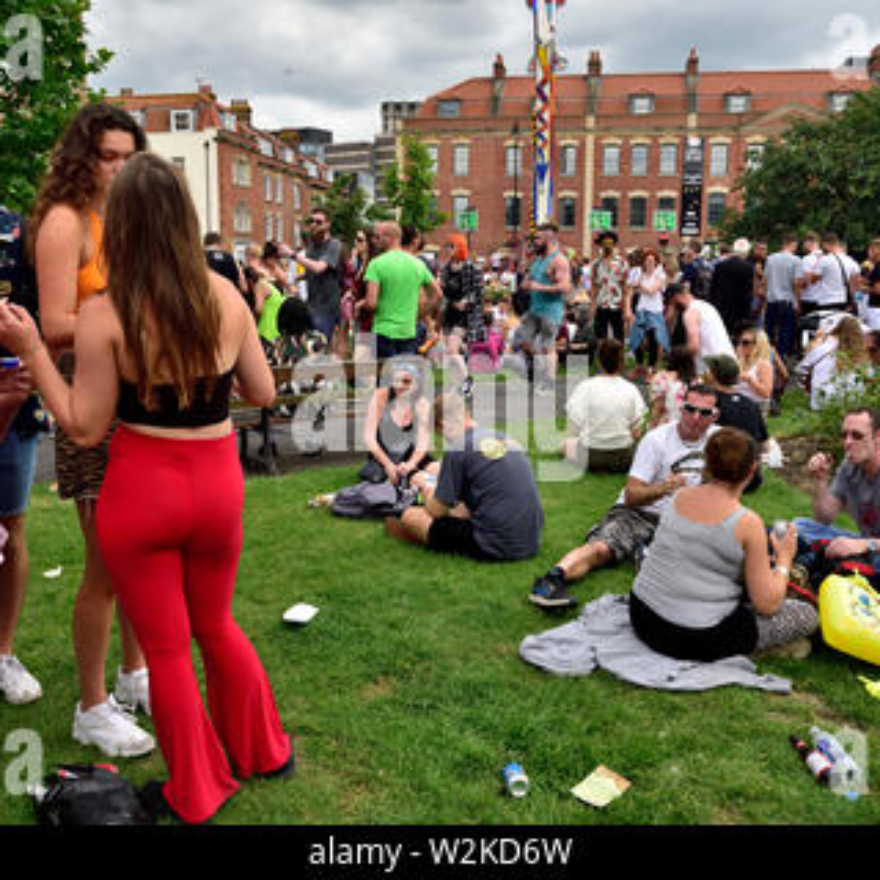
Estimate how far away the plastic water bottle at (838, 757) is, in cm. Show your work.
Edge pixels: (843, 726), (843, 796)
Physical size ≈ 26.4 cm
Size in pixels = 796 - 726 = 70 px
Focal length ≈ 850 px
Distance from the camera = focal length * physical size / size in pixels = 850 * 26.4 / 70 = 320.6 cm
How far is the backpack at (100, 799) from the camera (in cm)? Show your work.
Edge pixels: (34, 811), (151, 809)
Physical size ≈ 37.4 cm
Size in pixels = sqrt((151 - 34)^2 + (811 - 809)^2) = 117 px
Distance from the camera = focal length * physical size / size in pixels = 850 * 37.4 / 117 = 271.7 cm
